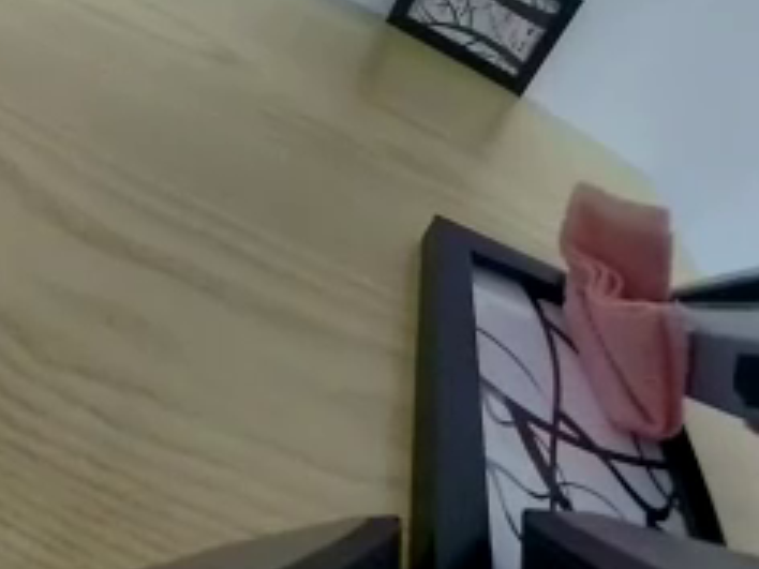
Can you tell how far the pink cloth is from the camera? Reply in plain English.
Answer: Around 16.5 centimetres.
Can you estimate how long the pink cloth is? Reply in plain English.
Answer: About 8.7 centimetres.
